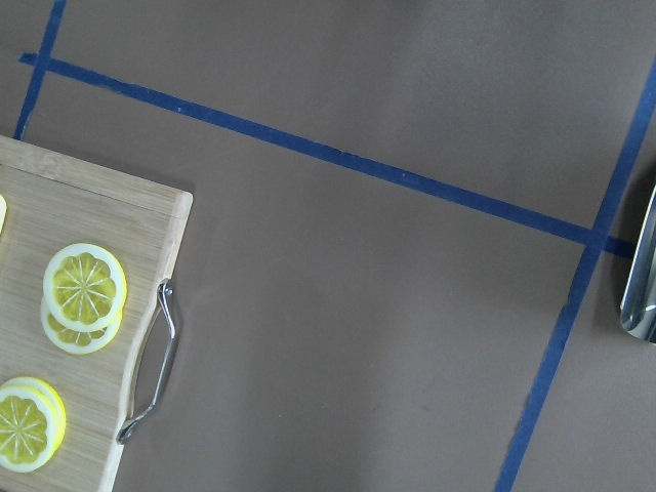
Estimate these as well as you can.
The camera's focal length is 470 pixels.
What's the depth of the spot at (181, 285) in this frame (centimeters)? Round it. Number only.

33

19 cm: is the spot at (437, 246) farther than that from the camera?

yep

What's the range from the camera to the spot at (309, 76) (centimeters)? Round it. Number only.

32

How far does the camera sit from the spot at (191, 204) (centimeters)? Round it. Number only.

33

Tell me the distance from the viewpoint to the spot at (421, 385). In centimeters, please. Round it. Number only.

31

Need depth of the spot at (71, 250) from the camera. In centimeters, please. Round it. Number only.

32

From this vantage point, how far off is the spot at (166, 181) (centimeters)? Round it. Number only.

33

